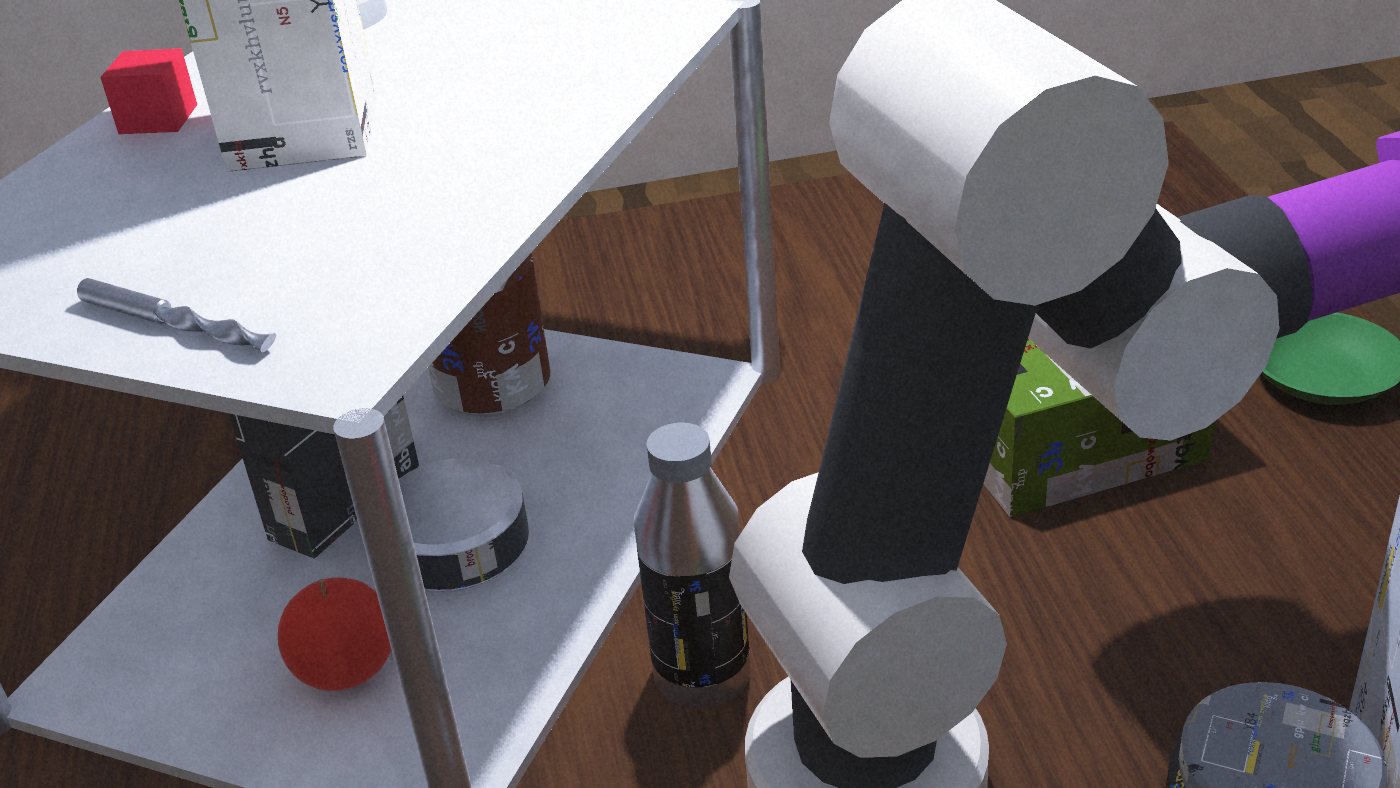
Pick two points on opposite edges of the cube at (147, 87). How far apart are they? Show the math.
Physical size ~ 4.5 cm
Edge pixels: (137, 50), (160, 132)
Apparent size = sqrt((160 - 137)**2 + (132 - 50)**2) = 85 px
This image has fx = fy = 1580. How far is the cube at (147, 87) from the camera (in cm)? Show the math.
Depth = focal length * physical size / apparent size = 1580 * 4.5 / 85 = 83.6 cm
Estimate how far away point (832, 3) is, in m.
2.888
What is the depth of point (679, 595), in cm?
77.3
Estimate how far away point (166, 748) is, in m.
0.813
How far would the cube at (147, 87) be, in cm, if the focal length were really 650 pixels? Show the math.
Depth = focal length * physical size / apparent size = 650 * 4.5 / 85 = 34.4 cm
